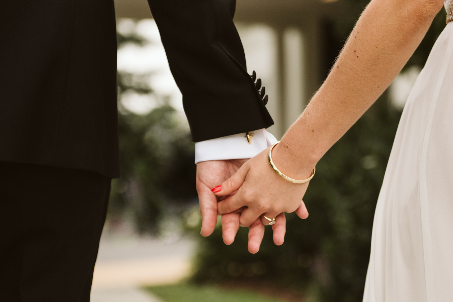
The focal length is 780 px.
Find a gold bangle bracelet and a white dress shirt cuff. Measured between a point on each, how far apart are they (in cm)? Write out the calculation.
Gold bangle bracelet: pixel (284, 175), depth ≈ 93.4 cm
White dress shirt cuff: pixel (233, 147), depth ≈ 98.6 cm
Gap in the image plane ≈ 7.3 cm
Depth gap = 98.6 - 93.4 = 5.2 cm
Distance = √(gap in the image plane² + depth gap²) = √(7.3² + 5.2²) = 9.0 cm
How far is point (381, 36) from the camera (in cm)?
84.7
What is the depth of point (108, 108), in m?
0.848
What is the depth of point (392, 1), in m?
0.833
